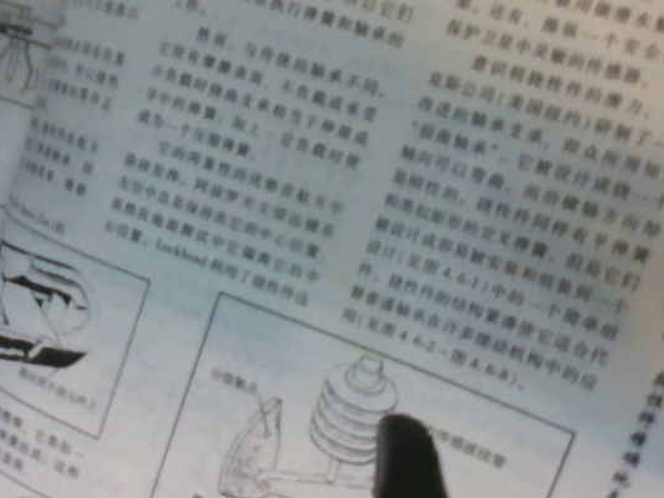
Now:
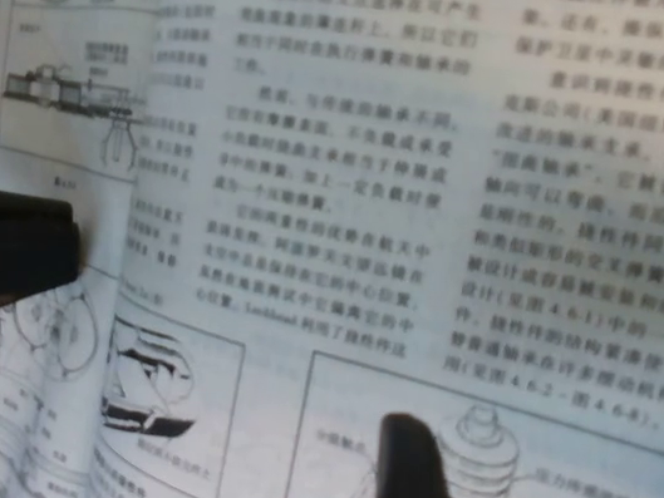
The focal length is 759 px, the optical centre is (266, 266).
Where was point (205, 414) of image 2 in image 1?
[98, 346]
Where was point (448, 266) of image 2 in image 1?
[358, 224]
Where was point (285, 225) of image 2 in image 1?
[207, 167]
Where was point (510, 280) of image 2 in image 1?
[411, 242]
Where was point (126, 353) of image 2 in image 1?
[14, 279]
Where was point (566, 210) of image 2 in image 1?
[470, 183]
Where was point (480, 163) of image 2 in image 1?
[399, 131]
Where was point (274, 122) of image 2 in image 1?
[209, 65]
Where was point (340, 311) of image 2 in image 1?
[251, 256]
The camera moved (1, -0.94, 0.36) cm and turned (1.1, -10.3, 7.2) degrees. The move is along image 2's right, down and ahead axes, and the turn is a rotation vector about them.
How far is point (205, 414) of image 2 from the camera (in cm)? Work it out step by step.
Match in image 1: (98, 346)
Lens distortion: small
With the camera's turn undone = (98, 346) rotated by (-1.1, 10.3, -7.2) degrees = (248, 370)
Parallax in y = 370 - 414 = -44 px
Pixels from centre = 370 - 266 = 104 px
Depth = (focal length × move down - pixels from centre × move ahead) / parallax = (759 × (-0.94) - 104 × 0.36) / (-44) = (-713.46 - 37.44) / (-44) = -750.9 / (-44) = 17.1 cm
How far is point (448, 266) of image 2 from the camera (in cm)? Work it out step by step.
Match in image 1: (358, 224)
Lens distortion: small
With the camera's turn undone = (358, 224) rotated by (-1.1, 10.3, -7.2) degrees = (495, 217)
Parallax in y = 217 - 266 = -49 px
Pixels from centre = 217 - 266 = -49 px
Depth = (focal length × move down - pixels from centre × move ahead) / parallax = (759 × (-0.94) - (-49) × 0.36) / (-49) = (-713.46 - (-17.64)) / (-49) = -695.82 / (-49) = 14.2 cm
